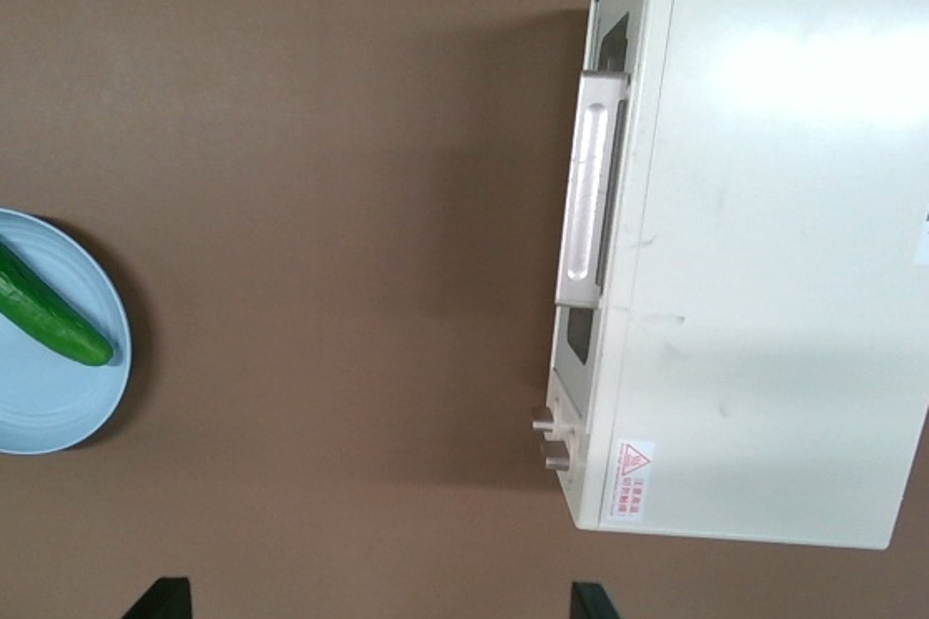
The TCP, moving up or down in the tool frame to center on the silver bar handle seen at [601, 90], needs to go 0.177 meters up.
The distance from the camera to the silver bar handle seen at [601, 90] is 0.355 meters.
Relative to the gripper, the silver bar handle seen at [601, 90] is on the right.
